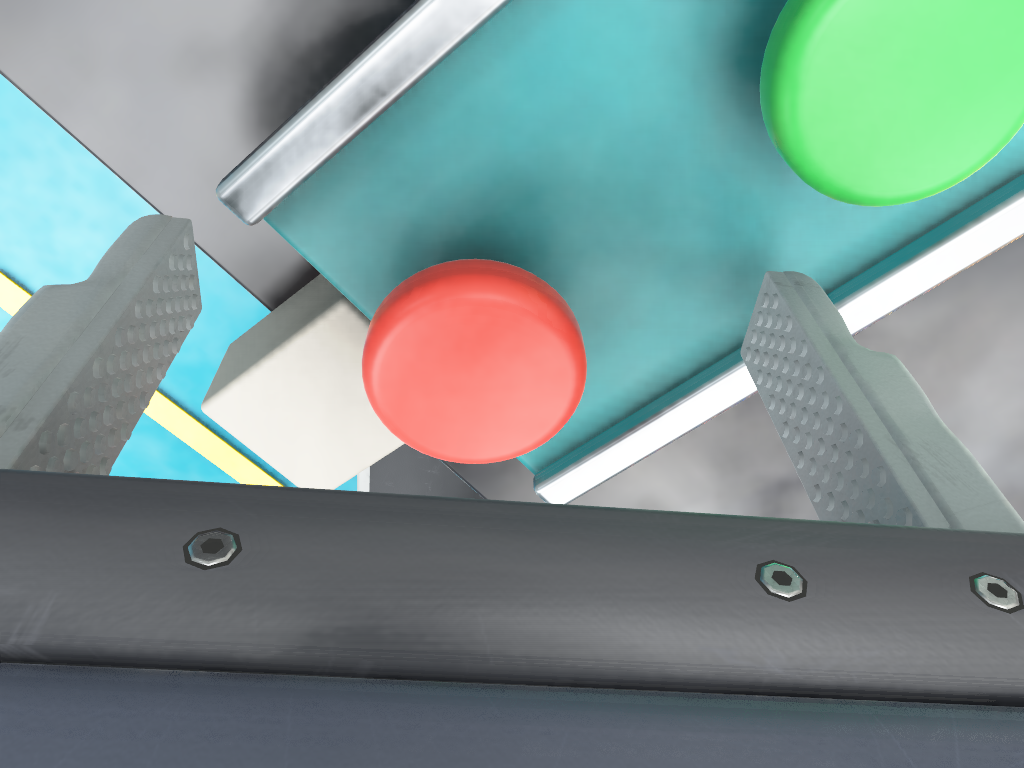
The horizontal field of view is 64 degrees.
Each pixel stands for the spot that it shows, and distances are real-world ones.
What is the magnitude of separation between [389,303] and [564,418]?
0.04 meters

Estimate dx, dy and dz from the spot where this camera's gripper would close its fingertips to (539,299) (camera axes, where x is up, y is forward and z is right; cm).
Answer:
(-0.3, -1.4, 1.1)

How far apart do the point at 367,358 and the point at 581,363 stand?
41 mm

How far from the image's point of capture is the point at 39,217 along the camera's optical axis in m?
1.10

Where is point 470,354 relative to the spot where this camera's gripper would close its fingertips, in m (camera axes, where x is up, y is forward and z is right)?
(-0.013, -0.010, -0.002)

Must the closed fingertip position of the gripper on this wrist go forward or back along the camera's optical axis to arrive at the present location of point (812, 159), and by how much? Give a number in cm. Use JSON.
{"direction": "back", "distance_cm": 3.0}

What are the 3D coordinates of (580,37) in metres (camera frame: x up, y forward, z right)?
(0.063, 0.147, 0.012)

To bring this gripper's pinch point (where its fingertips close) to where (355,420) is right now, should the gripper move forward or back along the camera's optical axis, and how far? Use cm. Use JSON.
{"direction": "forward", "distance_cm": 3.7}

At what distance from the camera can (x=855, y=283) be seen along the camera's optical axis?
17.5 centimetres

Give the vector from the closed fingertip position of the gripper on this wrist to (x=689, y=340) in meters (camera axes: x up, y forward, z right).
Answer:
(-0.009, 0.023, 0.046)

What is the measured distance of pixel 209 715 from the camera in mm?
56

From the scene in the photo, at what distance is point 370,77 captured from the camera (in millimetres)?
144

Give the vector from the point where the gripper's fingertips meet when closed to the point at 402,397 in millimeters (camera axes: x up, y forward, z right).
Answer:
(-21, -5, -15)

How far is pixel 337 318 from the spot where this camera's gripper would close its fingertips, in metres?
0.04

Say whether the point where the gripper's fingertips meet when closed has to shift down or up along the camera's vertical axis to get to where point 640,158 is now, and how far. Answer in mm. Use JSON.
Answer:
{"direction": "up", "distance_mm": 26}

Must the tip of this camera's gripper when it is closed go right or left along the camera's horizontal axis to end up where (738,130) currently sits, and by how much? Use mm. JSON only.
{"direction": "right", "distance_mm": 50}

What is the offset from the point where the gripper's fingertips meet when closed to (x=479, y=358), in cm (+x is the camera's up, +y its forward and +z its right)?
(-1.4, -0.9, 0.0)

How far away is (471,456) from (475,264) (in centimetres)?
4.1

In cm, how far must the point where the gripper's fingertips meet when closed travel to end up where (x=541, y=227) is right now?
1.9

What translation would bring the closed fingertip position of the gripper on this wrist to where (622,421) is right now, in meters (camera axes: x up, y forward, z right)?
(-0.028, 0.034, 0.032)
